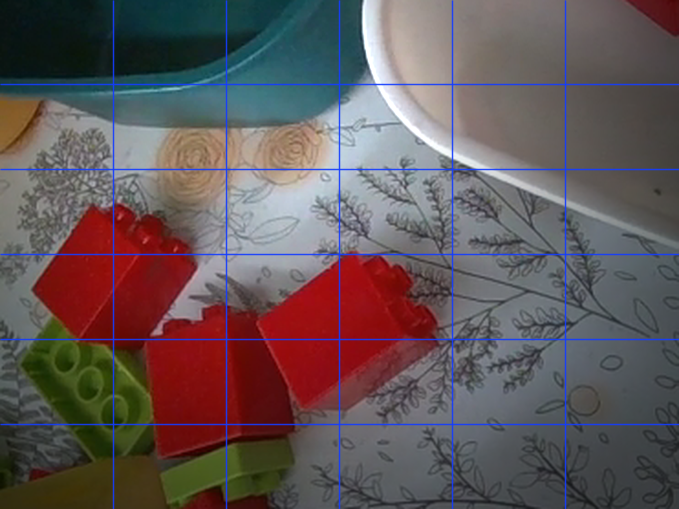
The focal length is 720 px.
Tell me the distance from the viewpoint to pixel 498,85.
23 cm
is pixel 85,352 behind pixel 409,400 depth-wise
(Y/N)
Y
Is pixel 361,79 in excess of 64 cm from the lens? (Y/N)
N
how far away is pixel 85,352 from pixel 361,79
14 cm
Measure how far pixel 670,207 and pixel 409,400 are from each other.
10 cm
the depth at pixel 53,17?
30 cm
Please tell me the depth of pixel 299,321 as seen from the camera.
22 cm
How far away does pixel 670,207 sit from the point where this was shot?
20 cm
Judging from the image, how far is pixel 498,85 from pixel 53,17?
19 cm
